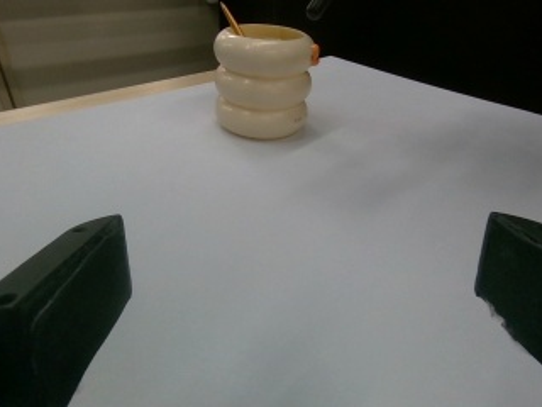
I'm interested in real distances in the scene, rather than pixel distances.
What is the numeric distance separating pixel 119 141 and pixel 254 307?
0.795 ft

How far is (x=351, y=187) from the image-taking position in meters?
0.327

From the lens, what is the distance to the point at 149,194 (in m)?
0.295

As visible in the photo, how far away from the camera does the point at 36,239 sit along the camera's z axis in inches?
9.57

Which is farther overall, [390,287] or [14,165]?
[14,165]

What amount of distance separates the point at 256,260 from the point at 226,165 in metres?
0.128

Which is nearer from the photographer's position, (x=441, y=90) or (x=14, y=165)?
(x=14, y=165)

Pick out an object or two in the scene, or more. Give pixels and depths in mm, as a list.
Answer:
- cream ribbed cup [263, 80]: 353 mm

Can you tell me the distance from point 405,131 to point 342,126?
0.074 m

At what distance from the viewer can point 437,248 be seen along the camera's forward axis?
267mm

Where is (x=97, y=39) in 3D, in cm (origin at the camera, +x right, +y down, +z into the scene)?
(-68.7, -64.7, 143.7)

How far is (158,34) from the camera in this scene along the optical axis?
5.268 ft

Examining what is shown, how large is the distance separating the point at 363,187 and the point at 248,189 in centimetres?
10.3

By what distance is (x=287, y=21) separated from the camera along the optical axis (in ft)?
4.918

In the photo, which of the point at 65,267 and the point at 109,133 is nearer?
the point at 65,267

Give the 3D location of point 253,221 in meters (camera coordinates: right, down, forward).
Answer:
(-0.013, 0.013, 0.276)

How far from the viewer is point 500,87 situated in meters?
0.826

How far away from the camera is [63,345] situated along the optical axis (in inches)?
2.53
